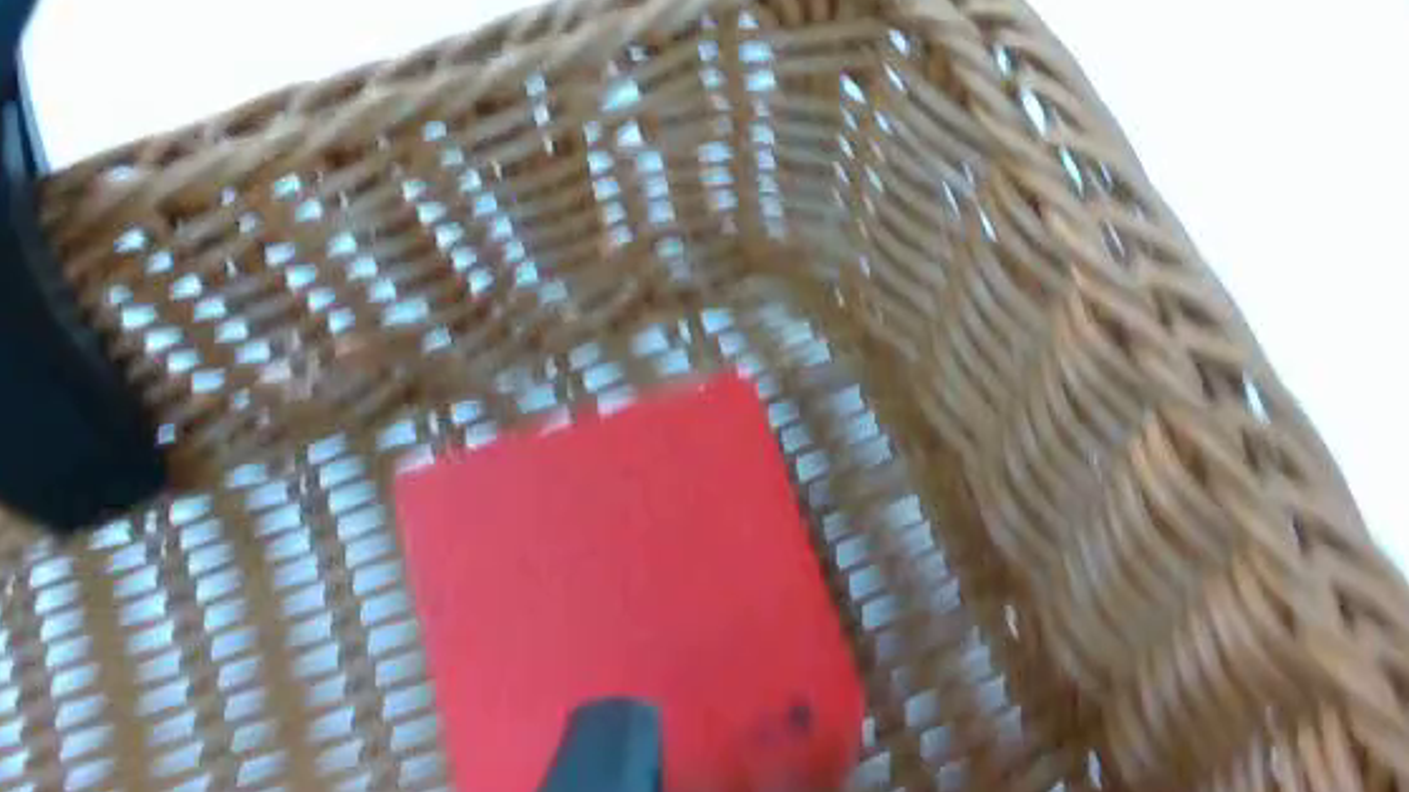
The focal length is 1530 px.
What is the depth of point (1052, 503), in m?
0.217
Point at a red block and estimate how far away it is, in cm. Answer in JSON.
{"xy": [606, 556], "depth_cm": 19.3}
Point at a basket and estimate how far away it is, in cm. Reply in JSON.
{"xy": [797, 155], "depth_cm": 25.2}
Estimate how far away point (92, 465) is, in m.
0.240
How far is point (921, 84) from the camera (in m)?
0.224
